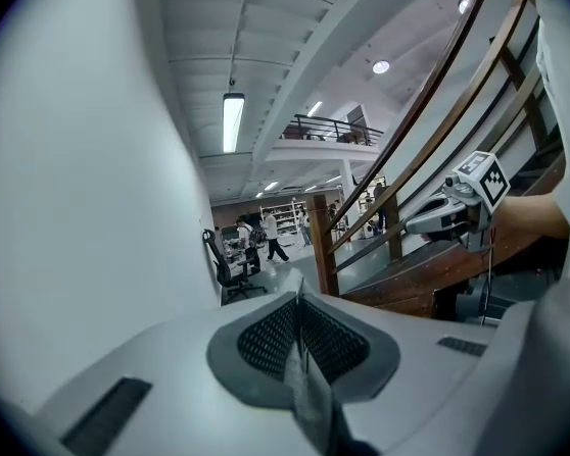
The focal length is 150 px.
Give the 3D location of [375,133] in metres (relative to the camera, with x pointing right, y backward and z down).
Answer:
(3.331, -4.587, -3.545)

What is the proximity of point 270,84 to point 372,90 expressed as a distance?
18.091 feet

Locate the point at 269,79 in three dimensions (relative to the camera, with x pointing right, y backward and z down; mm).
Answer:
(-193, -1186, -1518)

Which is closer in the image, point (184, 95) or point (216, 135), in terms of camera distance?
point (184, 95)

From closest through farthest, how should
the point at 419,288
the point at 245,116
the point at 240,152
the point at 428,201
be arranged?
the point at 428,201 < the point at 419,288 < the point at 245,116 < the point at 240,152

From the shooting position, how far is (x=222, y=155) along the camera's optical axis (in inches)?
113.13

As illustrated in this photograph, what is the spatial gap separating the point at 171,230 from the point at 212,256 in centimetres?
165.1

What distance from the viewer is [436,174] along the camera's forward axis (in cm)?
128.5

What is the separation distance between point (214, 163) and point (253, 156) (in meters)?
0.825

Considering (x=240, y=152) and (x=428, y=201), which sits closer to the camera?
(x=428, y=201)

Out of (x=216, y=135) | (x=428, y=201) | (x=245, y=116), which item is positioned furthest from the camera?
(x=216, y=135)

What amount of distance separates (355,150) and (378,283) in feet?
13.541

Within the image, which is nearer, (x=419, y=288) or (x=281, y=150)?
(x=419, y=288)

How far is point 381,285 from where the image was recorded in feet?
3.366

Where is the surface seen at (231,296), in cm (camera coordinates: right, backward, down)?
(-78.4, -211.2, 99.5)

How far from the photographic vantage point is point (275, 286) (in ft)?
8.083

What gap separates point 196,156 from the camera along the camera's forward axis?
7.805 ft

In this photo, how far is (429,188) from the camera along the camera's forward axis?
4.647 ft

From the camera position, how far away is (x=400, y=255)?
6.646 feet

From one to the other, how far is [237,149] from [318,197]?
2.215 metres

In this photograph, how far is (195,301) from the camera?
3.459 feet

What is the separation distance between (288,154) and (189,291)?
3.213 metres

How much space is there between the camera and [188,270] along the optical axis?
43.13 inches
